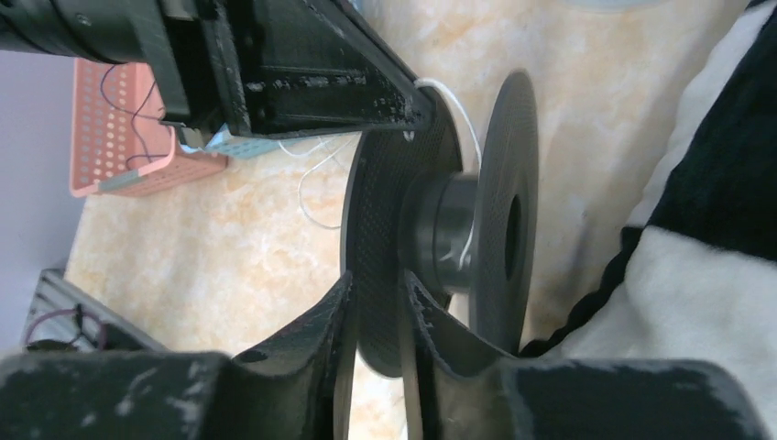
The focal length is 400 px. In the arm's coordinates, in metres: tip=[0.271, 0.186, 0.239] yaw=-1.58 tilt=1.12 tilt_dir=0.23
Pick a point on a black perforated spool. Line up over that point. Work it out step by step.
Black perforated spool: pixel (392, 159)
Spot straight below the gripper: (452, 285)
Gap right in the image ≈ -0.023 m
Gap up in the image ≈ 0.070 m
Image right, in the arm's axes = (cos(yaw), sin(yaw)) = (cos(-1.58), sin(-1.58)) = (-0.009, -1.000)
Image up, in the arm's axes = (-sin(yaw), cos(yaw)) = (1.000, -0.009)
Move = gap right * image right + gap up * image up = -0.023 * (-0.009, -1.000) + 0.070 * (1.000, -0.009) = (0.070, 0.022) m
Target = tip + move = (0.271, 0.186) + (0.070, 0.022) = (0.341, 0.208) m
Length of the move = sqrt(0.070^2 + 0.022^2) = 0.073 m
Lined up before the move (within 0.02 m)? 0.073 >= 0.02, so no
